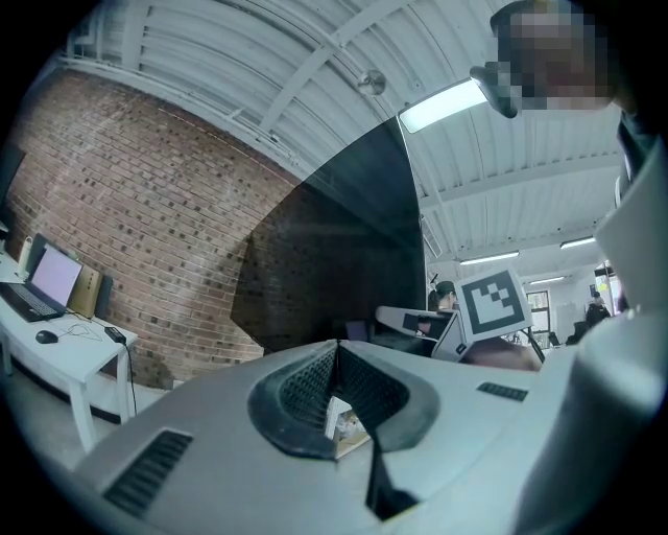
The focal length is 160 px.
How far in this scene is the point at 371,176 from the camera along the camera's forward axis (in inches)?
14.03

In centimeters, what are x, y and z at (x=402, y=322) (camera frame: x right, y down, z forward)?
(8.6, 7.4, 18.5)

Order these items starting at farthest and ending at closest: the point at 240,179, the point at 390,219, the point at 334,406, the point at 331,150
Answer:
the point at 331,150, the point at 240,179, the point at 334,406, the point at 390,219

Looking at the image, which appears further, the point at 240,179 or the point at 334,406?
the point at 240,179

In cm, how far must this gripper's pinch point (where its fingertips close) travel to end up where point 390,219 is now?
24.2

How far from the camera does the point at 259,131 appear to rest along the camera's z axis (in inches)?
47.51

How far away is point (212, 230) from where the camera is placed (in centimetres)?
99.2

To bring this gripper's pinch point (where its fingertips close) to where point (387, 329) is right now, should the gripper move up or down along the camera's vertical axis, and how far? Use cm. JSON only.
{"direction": "down", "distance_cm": 4.2}

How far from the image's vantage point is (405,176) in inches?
11.20

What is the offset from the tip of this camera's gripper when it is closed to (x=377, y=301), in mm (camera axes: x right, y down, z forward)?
(63, 9, 145)

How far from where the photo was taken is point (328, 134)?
1.412m

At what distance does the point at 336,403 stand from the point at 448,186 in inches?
100.06

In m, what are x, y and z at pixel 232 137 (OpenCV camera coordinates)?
(-0.993, -1.231, 1.115)

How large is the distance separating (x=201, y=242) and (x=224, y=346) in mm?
766

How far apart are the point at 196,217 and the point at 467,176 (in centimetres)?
279.5

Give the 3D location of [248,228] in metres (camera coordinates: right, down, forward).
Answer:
(-0.712, -0.299, 1.195)

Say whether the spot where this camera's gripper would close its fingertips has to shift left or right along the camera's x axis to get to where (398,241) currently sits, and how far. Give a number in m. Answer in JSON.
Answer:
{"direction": "right", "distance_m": 0.102}

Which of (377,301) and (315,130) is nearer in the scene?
(377,301)

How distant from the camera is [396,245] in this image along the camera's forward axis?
262 mm

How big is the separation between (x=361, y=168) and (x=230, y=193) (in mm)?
1226

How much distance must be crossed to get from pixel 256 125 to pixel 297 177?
2.331 ft

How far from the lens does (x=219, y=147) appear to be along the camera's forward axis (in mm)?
1035

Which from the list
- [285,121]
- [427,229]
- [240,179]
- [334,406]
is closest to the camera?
[334,406]

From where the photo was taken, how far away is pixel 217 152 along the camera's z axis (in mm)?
1022

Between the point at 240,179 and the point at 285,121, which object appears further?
the point at 285,121

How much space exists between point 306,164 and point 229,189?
0.911m

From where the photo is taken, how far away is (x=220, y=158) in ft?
3.434
